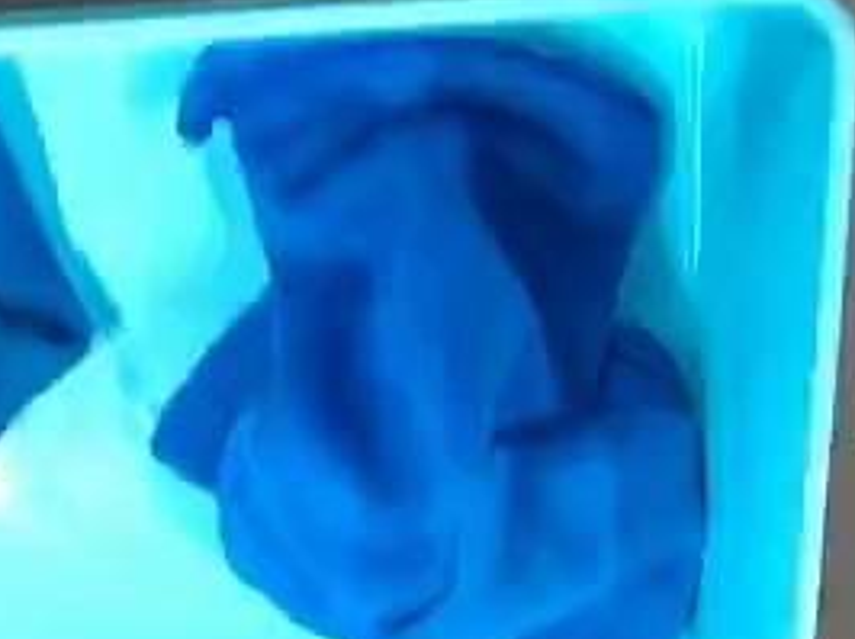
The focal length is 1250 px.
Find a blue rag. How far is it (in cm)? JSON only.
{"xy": [448, 460], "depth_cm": 28.7}
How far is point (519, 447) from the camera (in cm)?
29.9
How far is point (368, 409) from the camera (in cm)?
28.8
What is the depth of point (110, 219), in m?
0.32
